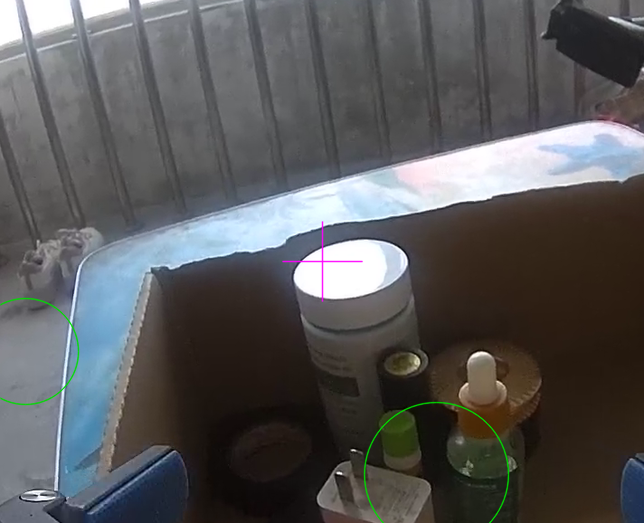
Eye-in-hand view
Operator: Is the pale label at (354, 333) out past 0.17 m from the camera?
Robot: yes
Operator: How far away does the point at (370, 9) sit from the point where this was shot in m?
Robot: Around 1.685 m.
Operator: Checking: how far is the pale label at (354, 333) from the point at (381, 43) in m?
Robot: Roughly 1.577 m.
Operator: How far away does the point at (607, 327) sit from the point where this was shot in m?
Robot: The camera is 0.360 m from the point at (607, 327).
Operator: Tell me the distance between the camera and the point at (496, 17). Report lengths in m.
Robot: 1.711 m, roughly.
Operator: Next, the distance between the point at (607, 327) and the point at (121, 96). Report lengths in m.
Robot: I'd say 1.608 m.
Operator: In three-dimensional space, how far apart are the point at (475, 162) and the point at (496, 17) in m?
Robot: The distance is about 1.251 m.
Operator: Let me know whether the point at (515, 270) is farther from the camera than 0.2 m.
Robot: yes
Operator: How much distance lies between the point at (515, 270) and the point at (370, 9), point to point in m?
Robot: Close to 1.498 m.
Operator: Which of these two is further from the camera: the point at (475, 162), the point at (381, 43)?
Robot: Looks like the point at (381, 43).
